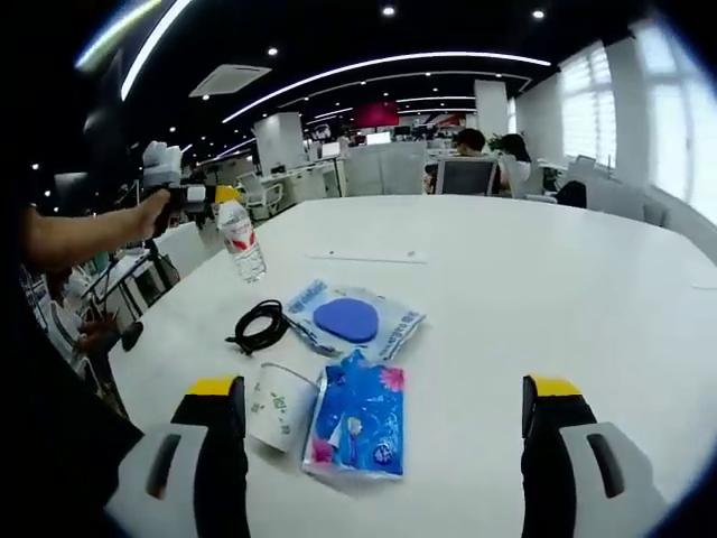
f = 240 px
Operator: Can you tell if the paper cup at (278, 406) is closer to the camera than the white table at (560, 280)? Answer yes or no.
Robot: Yes.
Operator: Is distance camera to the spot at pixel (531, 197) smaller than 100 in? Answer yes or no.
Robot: Yes.
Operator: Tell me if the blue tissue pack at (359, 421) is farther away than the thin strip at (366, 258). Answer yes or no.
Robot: No.
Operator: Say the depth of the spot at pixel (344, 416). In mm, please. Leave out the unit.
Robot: 194
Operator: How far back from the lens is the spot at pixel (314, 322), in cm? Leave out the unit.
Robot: 35.6
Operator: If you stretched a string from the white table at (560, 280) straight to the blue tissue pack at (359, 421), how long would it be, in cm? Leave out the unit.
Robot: 45.2
